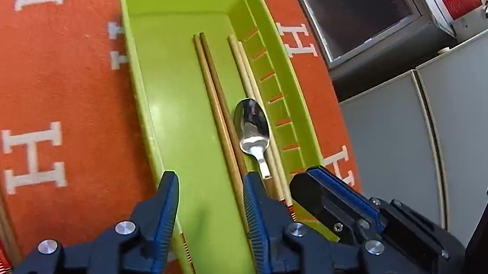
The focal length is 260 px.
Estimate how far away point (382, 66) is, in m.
0.528
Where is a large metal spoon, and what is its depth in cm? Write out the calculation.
Pixel: (251, 126)
Edges: (244, 99), (264, 179)
Size in the image = sqrt((264 - 244)^2 + (179 - 99)^2) = 82 px
Real size ≈ 6.5 cm
Depth = focal length * real size / size in the image = 260 * 6.5 / 82 = 20.6 cm
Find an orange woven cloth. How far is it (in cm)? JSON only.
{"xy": [61, 90], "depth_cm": 16.7}
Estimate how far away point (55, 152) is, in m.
0.154
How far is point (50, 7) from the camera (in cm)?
17.8
